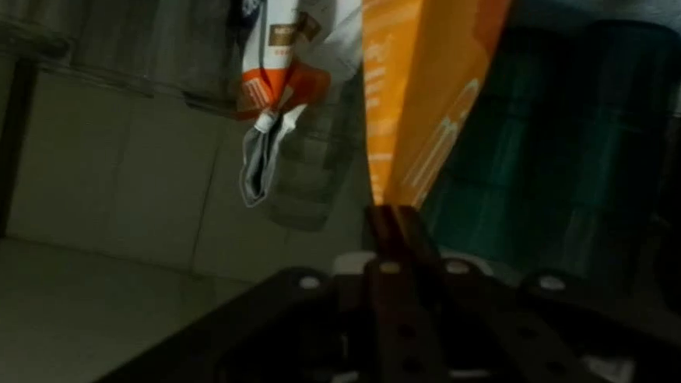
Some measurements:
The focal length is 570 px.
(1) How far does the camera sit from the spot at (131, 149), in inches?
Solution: 19.3 in
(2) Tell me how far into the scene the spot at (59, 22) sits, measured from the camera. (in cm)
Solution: 28.5 cm
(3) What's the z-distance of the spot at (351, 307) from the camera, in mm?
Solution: 123 mm
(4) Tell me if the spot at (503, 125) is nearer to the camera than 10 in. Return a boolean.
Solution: false
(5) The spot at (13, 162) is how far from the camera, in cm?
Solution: 46.5 cm
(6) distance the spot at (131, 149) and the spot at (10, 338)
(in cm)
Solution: 22.4 cm
